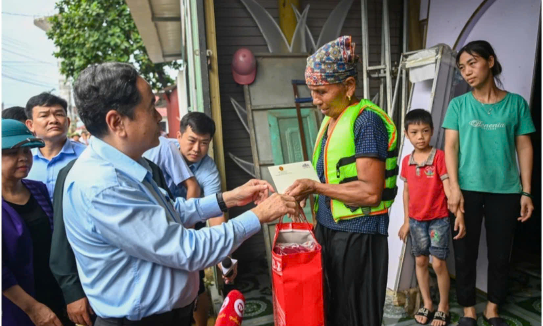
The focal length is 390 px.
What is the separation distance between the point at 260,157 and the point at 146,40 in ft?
18.6

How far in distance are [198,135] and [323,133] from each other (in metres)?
1.28

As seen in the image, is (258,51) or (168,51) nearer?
(258,51)

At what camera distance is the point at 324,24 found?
4.62 m

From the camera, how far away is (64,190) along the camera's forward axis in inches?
55.6

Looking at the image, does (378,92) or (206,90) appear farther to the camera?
(378,92)

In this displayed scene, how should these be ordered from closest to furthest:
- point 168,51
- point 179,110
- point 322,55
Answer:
point 322,55 < point 168,51 < point 179,110

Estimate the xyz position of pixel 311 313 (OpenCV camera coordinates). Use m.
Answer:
(0.17, 0.65, 1.70)

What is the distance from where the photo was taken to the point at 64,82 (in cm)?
1401

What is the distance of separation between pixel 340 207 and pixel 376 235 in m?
0.24

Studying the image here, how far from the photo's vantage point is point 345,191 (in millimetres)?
1812

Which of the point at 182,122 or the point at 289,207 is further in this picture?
the point at 182,122

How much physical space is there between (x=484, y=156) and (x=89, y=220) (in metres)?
2.67

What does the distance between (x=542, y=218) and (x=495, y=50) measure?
1.99 meters

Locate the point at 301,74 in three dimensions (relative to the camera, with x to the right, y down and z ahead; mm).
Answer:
(339, -1001, 4438)

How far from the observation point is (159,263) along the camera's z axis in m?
1.33

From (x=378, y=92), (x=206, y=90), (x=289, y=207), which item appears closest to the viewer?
(x=289, y=207)

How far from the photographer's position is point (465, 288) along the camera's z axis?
3000 millimetres

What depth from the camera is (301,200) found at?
1969 millimetres

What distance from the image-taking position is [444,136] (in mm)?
3479

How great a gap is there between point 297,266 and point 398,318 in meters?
2.04

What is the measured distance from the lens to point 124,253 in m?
1.34

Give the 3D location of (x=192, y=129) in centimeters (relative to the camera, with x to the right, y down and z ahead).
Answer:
(-61, -26, 304)
